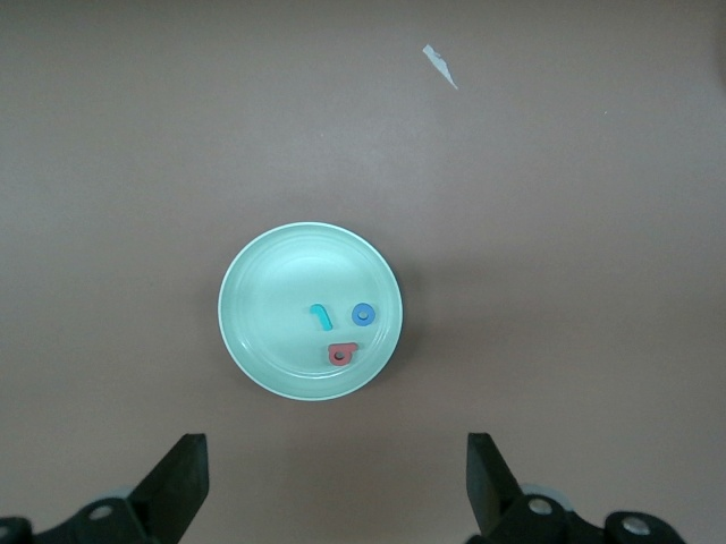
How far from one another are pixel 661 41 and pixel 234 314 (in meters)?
0.54

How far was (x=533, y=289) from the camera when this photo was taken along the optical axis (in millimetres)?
498

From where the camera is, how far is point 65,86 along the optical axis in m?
0.46

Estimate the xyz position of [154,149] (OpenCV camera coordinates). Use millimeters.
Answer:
(-229, -138, 472)

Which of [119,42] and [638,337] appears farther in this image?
[638,337]

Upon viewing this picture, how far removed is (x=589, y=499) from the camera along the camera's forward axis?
54.1cm

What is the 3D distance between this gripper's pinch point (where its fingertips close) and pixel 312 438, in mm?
389

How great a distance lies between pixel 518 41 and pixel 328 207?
0.868 ft

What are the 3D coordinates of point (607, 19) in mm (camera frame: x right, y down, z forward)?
(250, -267, 451)

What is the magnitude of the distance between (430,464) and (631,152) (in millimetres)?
423

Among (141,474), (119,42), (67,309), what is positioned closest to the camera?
(119,42)

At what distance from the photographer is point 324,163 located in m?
0.47

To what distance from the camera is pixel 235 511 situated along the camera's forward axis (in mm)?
543

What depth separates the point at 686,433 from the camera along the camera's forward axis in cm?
52.6

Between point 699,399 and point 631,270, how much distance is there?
7.23 inches

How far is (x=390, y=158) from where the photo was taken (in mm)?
474

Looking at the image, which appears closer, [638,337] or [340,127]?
[340,127]

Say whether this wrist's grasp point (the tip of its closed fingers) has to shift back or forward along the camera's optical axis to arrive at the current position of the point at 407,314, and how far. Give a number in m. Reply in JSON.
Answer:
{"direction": "forward", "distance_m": 0.338}

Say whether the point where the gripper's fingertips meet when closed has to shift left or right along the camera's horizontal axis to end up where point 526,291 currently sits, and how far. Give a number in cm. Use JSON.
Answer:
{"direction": "right", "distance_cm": 19.2}

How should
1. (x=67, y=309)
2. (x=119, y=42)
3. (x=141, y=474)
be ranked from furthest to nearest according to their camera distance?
1. (x=141, y=474)
2. (x=67, y=309)
3. (x=119, y=42)

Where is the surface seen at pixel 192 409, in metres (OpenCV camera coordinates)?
(-0.207, 0.158, 0.521)

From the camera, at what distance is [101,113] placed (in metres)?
0.47

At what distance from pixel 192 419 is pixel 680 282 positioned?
1.934ft

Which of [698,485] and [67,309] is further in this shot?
[698,485]

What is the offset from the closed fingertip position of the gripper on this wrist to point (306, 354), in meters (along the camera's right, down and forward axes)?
(-0.058, 0.026, 0.339)

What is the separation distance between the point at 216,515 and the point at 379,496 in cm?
20.5

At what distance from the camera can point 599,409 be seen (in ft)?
1.71
